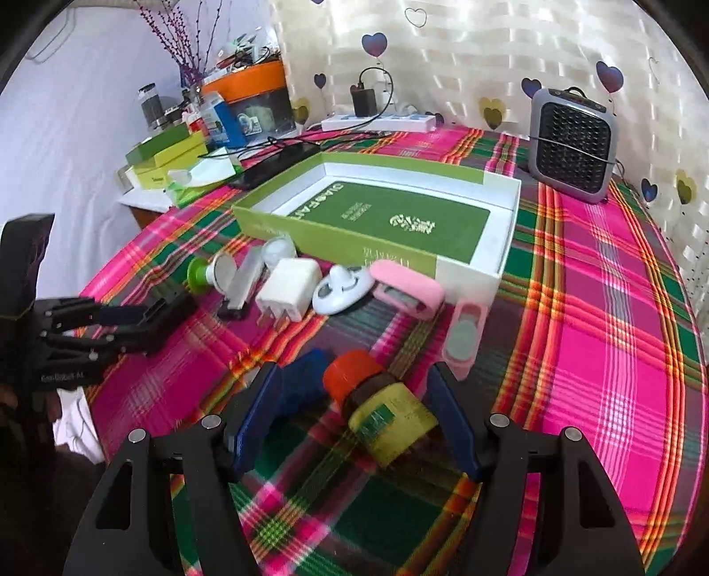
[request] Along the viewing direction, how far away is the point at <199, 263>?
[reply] about 0.196 m
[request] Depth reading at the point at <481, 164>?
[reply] about 0.310 m
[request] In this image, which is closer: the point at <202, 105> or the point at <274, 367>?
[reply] the point at <274, 367>
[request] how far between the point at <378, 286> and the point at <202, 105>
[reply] about 0.745 m
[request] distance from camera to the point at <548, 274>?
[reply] about 0.167 m
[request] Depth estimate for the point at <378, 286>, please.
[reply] about 0.170 m
